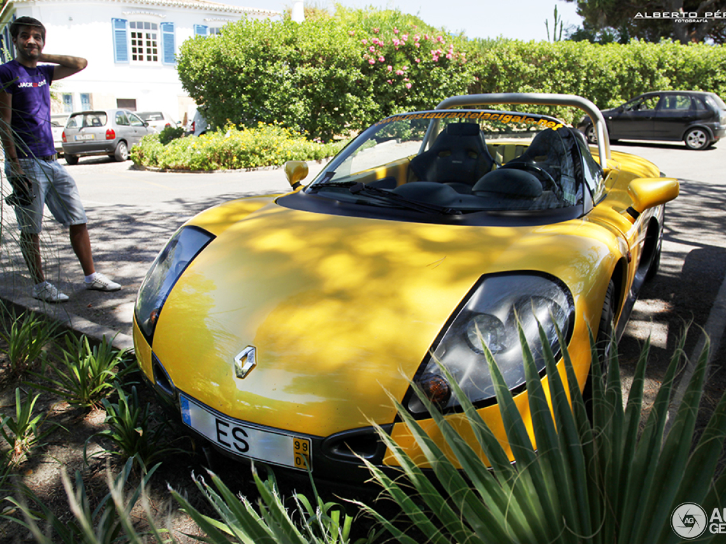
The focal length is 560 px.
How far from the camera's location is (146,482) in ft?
6.67

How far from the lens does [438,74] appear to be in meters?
15.9

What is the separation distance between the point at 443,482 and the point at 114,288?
145 inches

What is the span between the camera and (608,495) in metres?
1.10

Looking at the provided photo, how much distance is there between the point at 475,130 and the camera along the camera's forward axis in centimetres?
351

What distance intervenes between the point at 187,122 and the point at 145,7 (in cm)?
983

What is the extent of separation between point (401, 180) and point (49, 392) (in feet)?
7.58

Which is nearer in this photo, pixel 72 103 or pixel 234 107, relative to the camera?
pixel 234 107

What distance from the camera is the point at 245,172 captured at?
11.9 metres

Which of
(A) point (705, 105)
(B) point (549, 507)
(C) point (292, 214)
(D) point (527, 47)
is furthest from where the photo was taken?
(D) point (527, 47)

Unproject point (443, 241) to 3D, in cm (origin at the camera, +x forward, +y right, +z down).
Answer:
(235, 34, -13)

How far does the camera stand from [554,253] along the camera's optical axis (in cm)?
215

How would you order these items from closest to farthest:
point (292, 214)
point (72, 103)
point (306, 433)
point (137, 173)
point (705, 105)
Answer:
point (306, 433)
point (292, 214)
point (137, 173)
point (705, 105)
point (72, 103)

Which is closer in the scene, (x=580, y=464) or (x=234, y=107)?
(x=580, y=464)

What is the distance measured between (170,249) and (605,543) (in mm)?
2227

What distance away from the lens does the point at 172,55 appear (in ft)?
99.3

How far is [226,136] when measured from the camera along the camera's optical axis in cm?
1265

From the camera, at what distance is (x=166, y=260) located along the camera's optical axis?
2601 mm

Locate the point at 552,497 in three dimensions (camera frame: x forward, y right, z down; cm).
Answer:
(107, 36, 43)

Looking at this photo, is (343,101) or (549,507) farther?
(343,101)

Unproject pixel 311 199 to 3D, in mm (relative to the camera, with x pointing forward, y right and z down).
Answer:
(3112, -290, -409)

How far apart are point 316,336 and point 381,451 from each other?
45 centimetres

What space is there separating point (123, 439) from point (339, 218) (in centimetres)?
136
